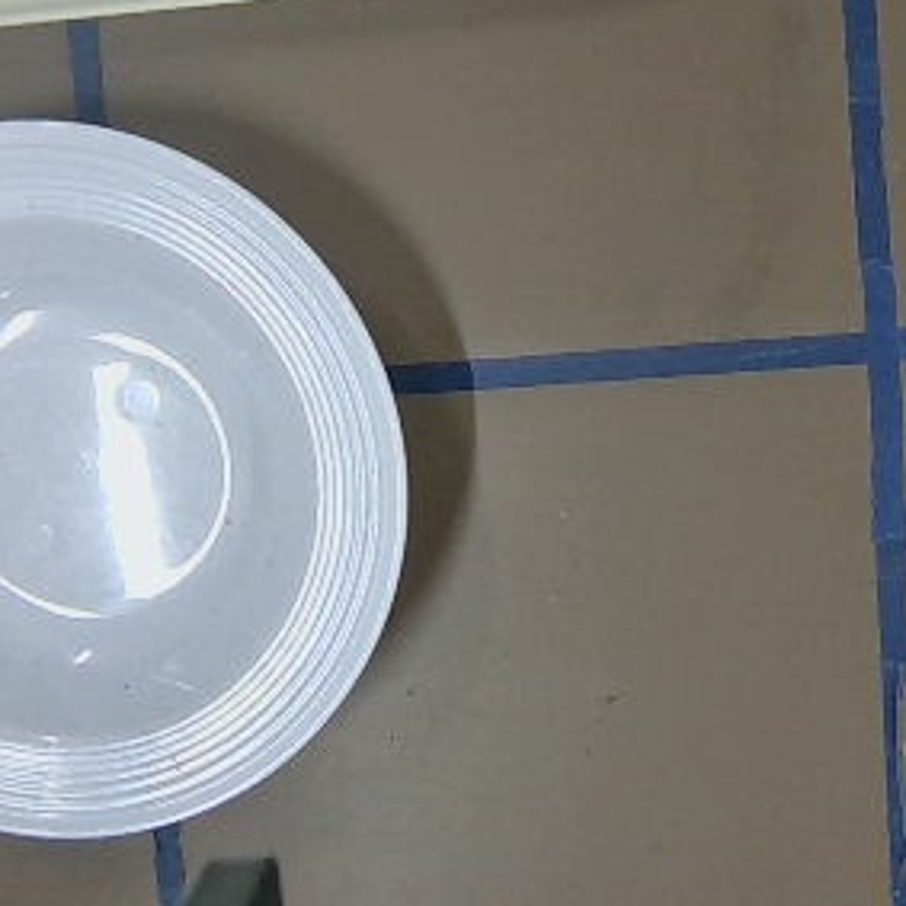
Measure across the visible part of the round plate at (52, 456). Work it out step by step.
Real size ≈ 22.1 cm
Edges: (51, 123), (51, 833)
Size in pixels = 833 - 123 = 710 px
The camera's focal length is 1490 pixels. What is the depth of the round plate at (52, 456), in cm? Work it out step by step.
Depth = focal length × real size / size in pixels = 1490 × 22.1 / 710 = 46.4 cm
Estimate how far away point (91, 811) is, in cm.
46.7
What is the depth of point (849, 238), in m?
0.464
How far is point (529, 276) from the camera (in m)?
0.471
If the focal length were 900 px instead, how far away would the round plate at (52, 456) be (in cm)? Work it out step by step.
Depth = focal length × real size / size in pixels = 900 × 22.1 / 710 = 28.0 cm
